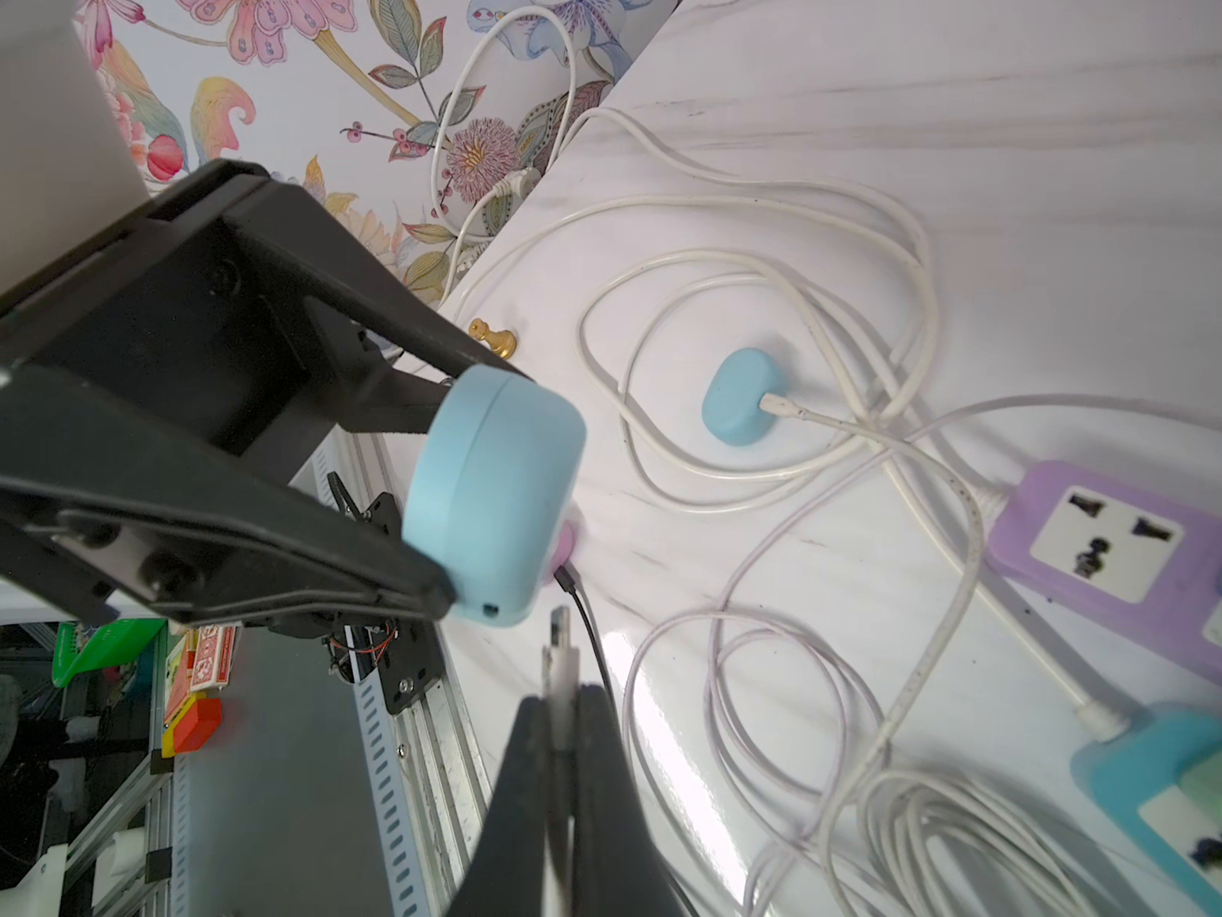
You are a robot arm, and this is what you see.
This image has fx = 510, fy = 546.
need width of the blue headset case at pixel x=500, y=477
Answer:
about 2.5 cm
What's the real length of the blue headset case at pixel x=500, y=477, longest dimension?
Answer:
about 4.1 cm
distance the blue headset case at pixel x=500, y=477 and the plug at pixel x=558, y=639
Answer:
about 3.3 cm
